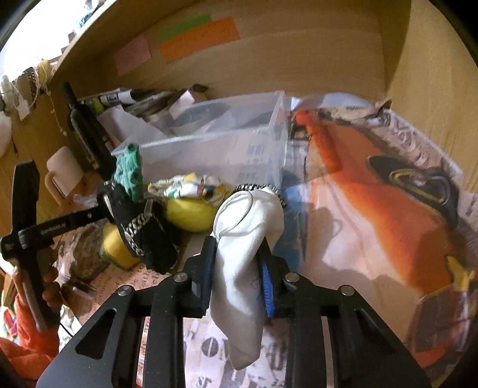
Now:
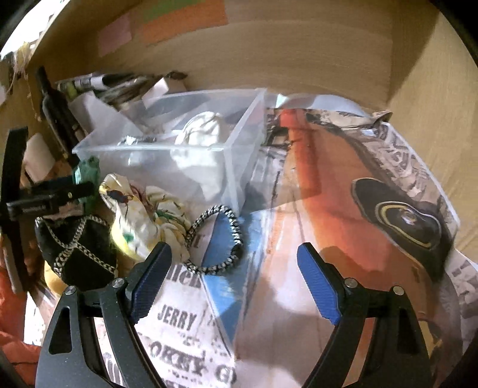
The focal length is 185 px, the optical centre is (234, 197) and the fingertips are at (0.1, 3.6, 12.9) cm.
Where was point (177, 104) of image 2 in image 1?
[203, 112]
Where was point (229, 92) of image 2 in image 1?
[250, 98]
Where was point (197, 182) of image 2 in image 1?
[242, 165]
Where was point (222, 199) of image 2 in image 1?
[265, 178]
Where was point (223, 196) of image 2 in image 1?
[265, 175]
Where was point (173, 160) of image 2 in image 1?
[216, 150]
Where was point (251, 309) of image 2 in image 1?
[308, 254]
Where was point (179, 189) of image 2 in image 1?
[223, 175]
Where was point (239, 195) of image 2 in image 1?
[279, 172]
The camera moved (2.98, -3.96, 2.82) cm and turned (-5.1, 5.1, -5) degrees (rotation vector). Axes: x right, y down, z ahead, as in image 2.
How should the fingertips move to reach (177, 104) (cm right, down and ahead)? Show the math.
Same point in image 1: (203, 112)
Lens distortion: too large to triangulate
Depth by eye: about 27.6 cm
Right of the camera: about -9.7 cm
Down from the camera: about -16.0 cm
From the fingertips = (right, down, depth) - fingertips = (-9.7, -16.0, 27.6) - (0.1, 3.6, 12.9) = (-9.8, -19.6, 14.7) cm
Is that point where the fingertips would close? no
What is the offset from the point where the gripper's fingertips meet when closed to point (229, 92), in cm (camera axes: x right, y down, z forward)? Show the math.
Same point in image 1: (250, 98)
Lens distortion: too large to triangulate
Depth by eye: about 23.6 cm
Right of the camera: about -0.7 cm
Down from the camera: about -15.2 cm
From the fingertips = (right, down, depth) - fingertips = (-0.7, -15.2, 23.6) - (0.1, 3.6, 12.9) = (-0.8, -18.8, 10.7) cm
Is that point where the fingertips would close? no
